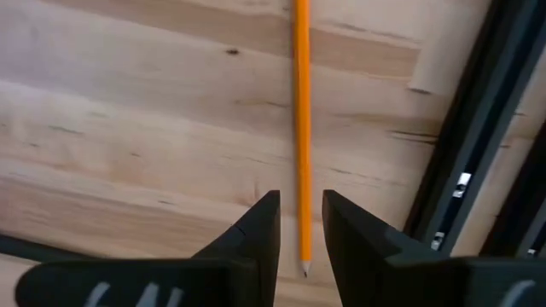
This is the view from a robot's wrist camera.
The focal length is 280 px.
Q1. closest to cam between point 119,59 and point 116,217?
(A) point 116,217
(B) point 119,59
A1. (B) point 119,59

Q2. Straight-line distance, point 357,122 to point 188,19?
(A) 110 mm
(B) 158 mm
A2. (A) 110 mm

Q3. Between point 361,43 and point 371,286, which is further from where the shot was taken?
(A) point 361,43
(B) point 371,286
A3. (A) point 361,43

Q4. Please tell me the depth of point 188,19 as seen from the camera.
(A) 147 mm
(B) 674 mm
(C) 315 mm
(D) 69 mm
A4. (A) 147 mm

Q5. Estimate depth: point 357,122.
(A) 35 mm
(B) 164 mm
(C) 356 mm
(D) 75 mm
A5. (B) 164 mm

